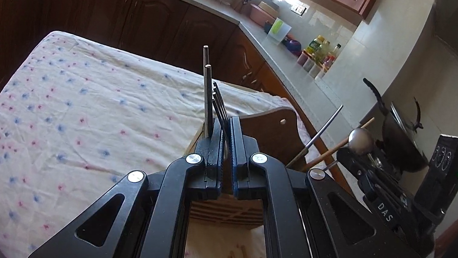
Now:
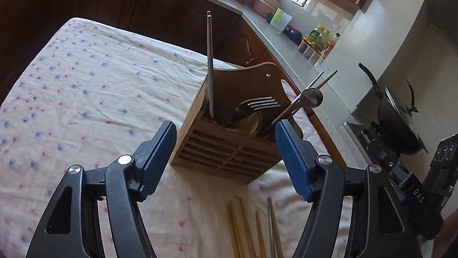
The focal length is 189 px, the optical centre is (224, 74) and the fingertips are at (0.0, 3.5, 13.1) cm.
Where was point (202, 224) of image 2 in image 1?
out of view
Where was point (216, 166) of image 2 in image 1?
[216, 220]
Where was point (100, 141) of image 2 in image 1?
[79, 191]
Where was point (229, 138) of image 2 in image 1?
[232, 204]
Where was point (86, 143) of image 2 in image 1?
[64, 193]
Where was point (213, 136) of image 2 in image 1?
[213, 202]
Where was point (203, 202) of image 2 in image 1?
[201, 257]
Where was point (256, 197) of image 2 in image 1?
[260, 243]
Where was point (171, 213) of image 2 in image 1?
out of view
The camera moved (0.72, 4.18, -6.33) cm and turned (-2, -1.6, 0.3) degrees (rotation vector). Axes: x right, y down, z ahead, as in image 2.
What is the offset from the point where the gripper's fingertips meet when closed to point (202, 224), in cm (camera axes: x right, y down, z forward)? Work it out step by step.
Match in image 1: out of view, so can't triangulate
Depth by eye ~ 19.4 cm
Right of the camera ~ -2.9 cm
Down from the camera ~ 20.3 cm
Offset = (right, down, depth) - fingertips = (-2.9, 20.3, 19.4) - (0.0, 3.5, 13.1) = (-2.9, 16.8, 6.3) cm
Between the fingers? no
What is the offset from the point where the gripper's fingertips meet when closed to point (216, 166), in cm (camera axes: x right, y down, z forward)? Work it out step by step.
Match in image 1: (216, 220)
Lens distortion: too large to triangulate
Depth by eye ~ 25.3 cm
Right of the camera ~ -1.1 cm
Down from the camera ~ 13.4 cm
Offset = (right, down, depth) - fingertips = (-1.1, 13.4, 25.3) - (0.0, 3.5, 13.1) = (-1.1, 9.9, 12.2) cm
Between the fingers? no
